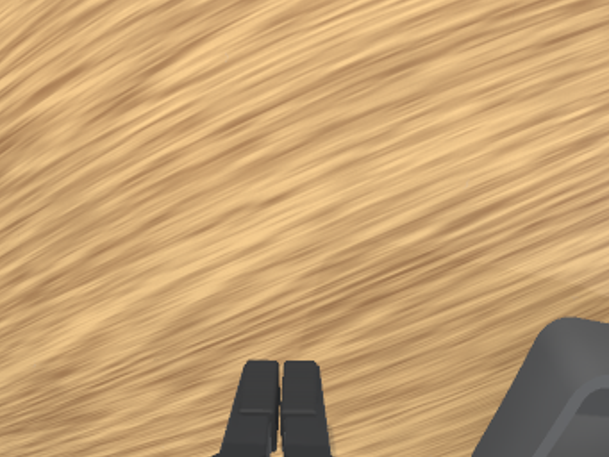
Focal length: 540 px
The gripper should point straight at the spot at column 315, row 120. How far must it move in each in-plane direction? 8 millimetres right, 48 millimetres up
Along the line the hand is pointing, how far ahead of the fingertips does the spot at column 315, row 120 lie? 73 millimetres
